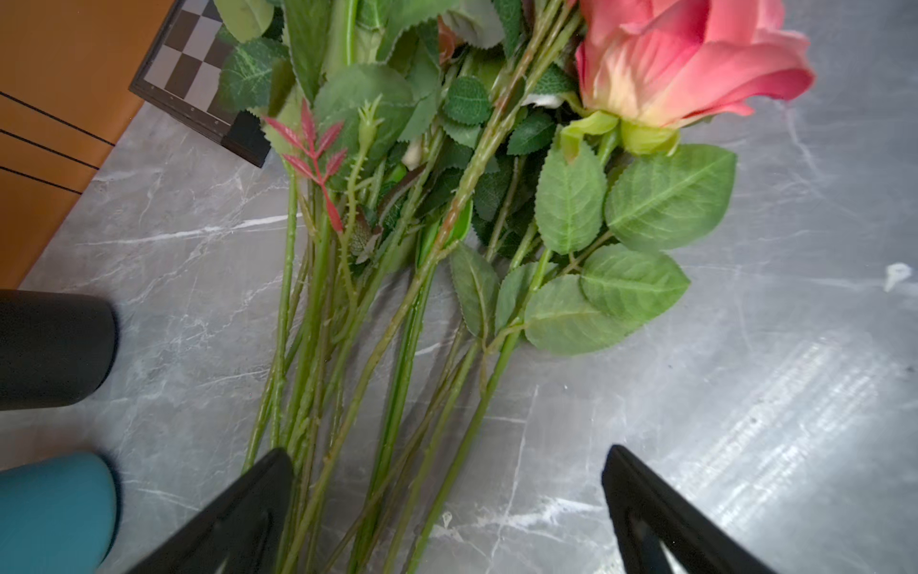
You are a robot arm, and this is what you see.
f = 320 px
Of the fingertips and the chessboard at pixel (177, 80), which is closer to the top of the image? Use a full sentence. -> The chessboard at pixel (177, 80) is nearer the top of the image than the fingertips.
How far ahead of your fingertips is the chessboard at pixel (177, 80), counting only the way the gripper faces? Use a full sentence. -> The approach-axis offset between the TCP and the chessboard is 0.268 meters.
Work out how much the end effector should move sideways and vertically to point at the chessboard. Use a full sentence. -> The planar move that aligns the end effector with the chessboard is 0.242 meters left and 0.109 meters up.
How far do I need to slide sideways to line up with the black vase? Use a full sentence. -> The arm's lateral step to align the jaws with the black vase is 0.325 meters left.
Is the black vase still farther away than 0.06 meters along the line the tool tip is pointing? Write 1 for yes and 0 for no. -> 1
